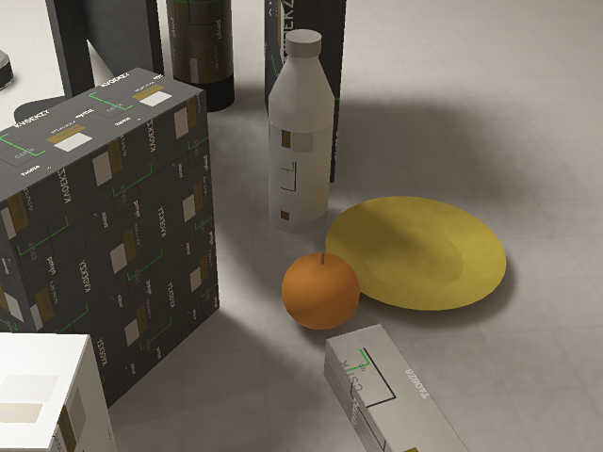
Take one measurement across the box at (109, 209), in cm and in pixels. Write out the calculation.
Actual size: about 22.8 cm
Edges: (109, 80), (109, 407)
Size in pixels = 407 - 80 = 327 px
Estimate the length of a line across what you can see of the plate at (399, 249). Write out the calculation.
Actual size: about 16.0 cm
Edges: (327, 235), (504, 271)
Size in pixels = sqrt((504 - 327)^2 + (271 - 235)^2) = 181 px
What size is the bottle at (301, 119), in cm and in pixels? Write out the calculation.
Actual size: about 19.0 cm
Edges: (301, 29), (301, 233)
Size in pixels = 233 - 29 = 204 px
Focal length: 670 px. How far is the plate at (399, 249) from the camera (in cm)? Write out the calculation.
Depth = focal length * actual size / size in pixels = 670 * 16.0 / 181 = 59.2 cm
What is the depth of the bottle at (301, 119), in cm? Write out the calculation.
Depth = focal length * actual size / size in pixels = 670 * 19.0 / 204 = 62.4 cm
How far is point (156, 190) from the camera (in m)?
0.43
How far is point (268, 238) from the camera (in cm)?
63.8
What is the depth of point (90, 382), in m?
0.32
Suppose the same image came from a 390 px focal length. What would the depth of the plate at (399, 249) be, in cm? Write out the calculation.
Depth = focal length * actual size / size in pixels = 390 * 16.0 / 181 = 34.5 cm
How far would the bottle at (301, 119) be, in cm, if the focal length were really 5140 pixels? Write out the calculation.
Depth = focal length * actual size / size in pixels = 5140 * 19.0 / 204 = 478.7 cm
